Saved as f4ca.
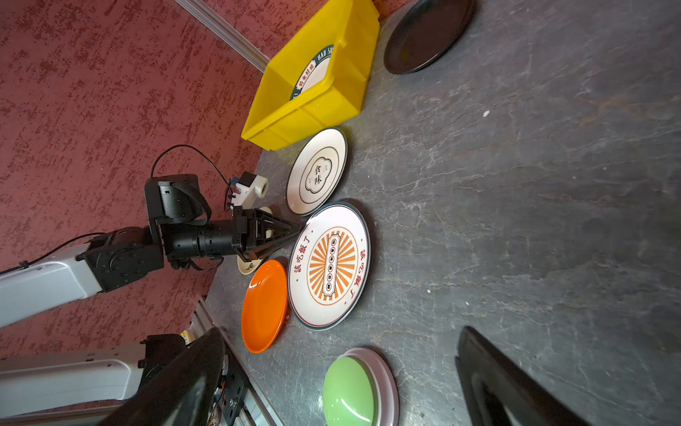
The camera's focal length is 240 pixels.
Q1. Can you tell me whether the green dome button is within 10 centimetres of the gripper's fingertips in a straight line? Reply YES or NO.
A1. NO

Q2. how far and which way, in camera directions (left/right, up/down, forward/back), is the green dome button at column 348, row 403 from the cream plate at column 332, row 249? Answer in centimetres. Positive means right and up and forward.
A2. +1.9, -12.2, -13.8

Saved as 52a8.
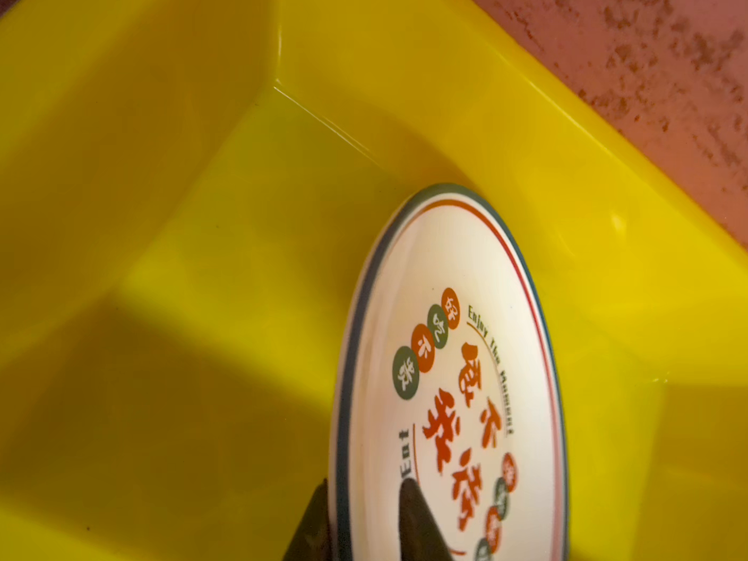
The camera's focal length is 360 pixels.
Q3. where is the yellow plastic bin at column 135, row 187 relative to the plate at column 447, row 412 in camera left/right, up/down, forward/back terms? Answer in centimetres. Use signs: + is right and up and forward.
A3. -11.8, +8.2, -1.2

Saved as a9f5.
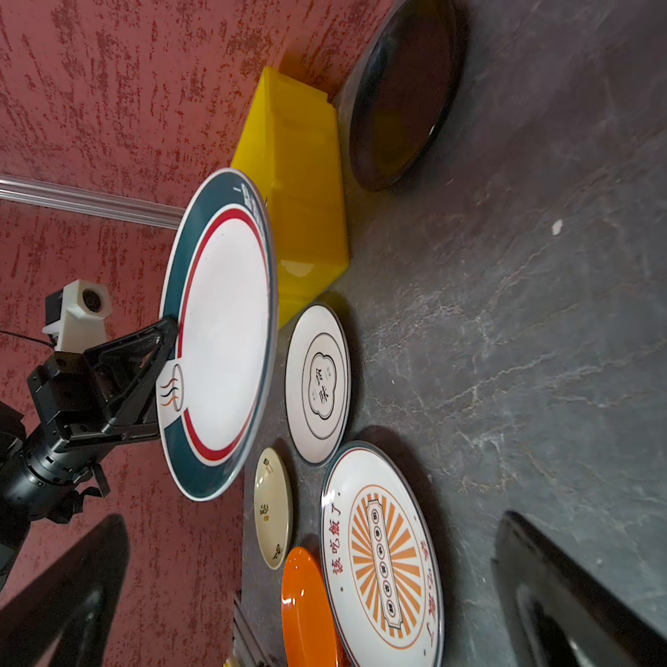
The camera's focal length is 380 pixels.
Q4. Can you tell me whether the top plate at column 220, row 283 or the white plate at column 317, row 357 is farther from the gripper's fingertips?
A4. white plate

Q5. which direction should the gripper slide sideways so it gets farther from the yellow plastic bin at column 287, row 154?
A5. right

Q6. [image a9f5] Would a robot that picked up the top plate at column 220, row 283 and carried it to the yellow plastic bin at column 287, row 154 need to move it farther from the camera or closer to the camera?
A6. farther

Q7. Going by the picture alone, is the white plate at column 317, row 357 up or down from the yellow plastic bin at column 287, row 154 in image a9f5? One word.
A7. down

